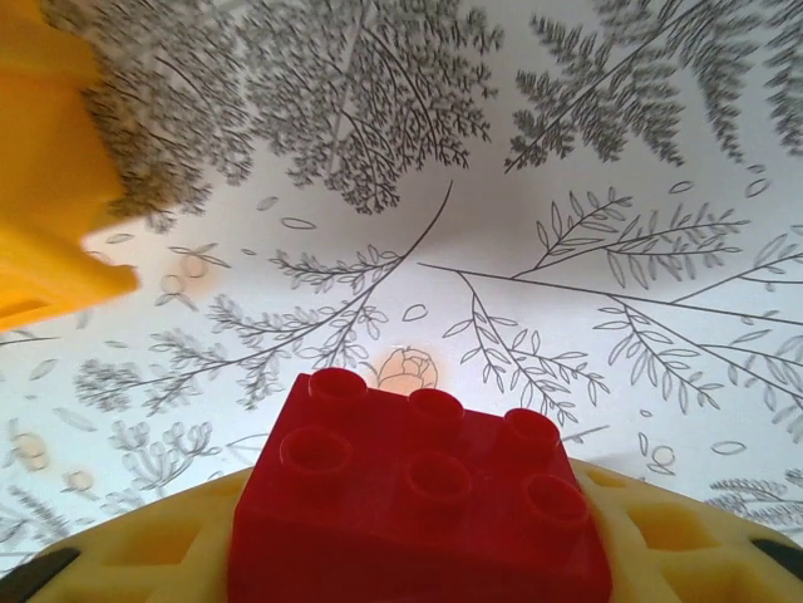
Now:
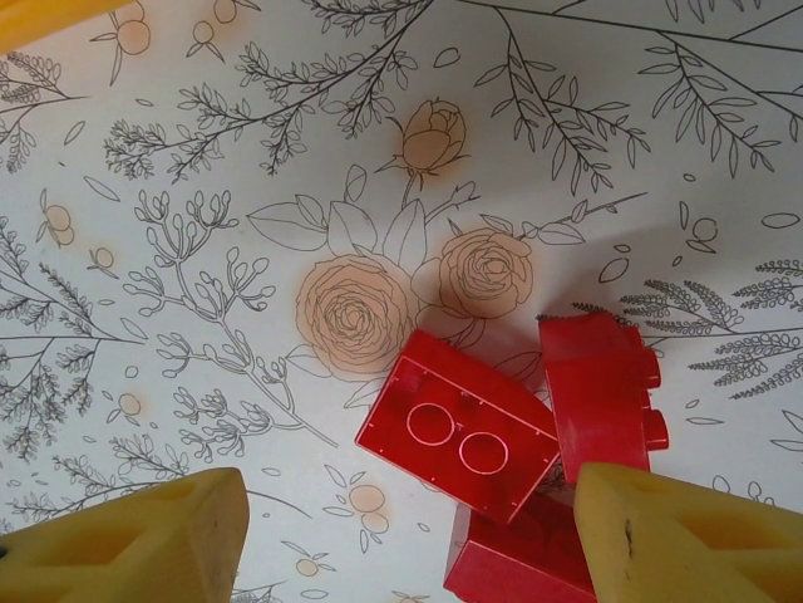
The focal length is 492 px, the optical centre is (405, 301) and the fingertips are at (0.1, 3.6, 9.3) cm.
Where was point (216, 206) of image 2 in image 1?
[196, 436]
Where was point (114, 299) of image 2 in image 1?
[93, 518]
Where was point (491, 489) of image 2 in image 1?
out of view
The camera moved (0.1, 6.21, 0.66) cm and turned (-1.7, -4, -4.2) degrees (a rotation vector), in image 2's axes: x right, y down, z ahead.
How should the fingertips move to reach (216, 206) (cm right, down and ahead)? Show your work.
In image 1: (196, 436)
Lens distortion: small
Without the rotation = (196, 436) rotated by (1.7, 4, 4.2) degrees = (228, 403)
Parallax in y = 403 - 206 = 197 px
Pixels from centre = 403 - 301 = 102 px
Depth = (focal length × move down - pixels from centre × move ahead) / parallax = (492 × 6.21 - 102 × 0.66) / 197 = (3055.32 - 67.32) / 197 = 2988 / 197 = 15.2 cm
Right of the camera = (x - centre x) × depth / focal length = (216 - 405) × 15.2 / 492 = -5.8 cm
Down from the camera = (y - centre y) × depth / focal length = (206 - 301) × 15.2 / 492 = -2.9 cm
Offset = (right, down, depth) - fingertips = (-5.8, -2.9, 15.2) - (0.1, 3.6, 9.3) = (-5.9, -6.5, 5.9) cm
If I closed now, would that point be between the fingertips? no
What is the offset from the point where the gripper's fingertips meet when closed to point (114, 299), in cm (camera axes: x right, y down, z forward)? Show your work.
In image 1: (93, 518)
Lens distortion: small
Without the rotation = (93, 518) rotated by (1.7, 4, 4.2) degrees = (129, 472)
Parallax in y = 472 - 299 = 173 px
Pixels from centre = 472 - 301 = 171 px
Depth = (focal length × move down - pixels from centre × move ahead) / parallax = (492 × 6.21 - 171 × 0.66) / 173 = (3055.32 - 112.86) / 173 = 2942.46 / 173 = 17.0 cm
Right of the camera = (x - centre x) × depth / focal length = (114 - 405) × 17.0 / 492 = -10.1 cm
Down from the camera = (y - centre y) × depth / focal length = (299 - 301) × 17.0 / 492 = -0.1 cm
Offset = (right, down, depth) - fingertips = (-10.1, -0.1, 17.0) - (0.1, 3.6, 9.3) = (-10.2, -3.7, 7.7) cm
If I closed now, would that point be between the fingertips? no
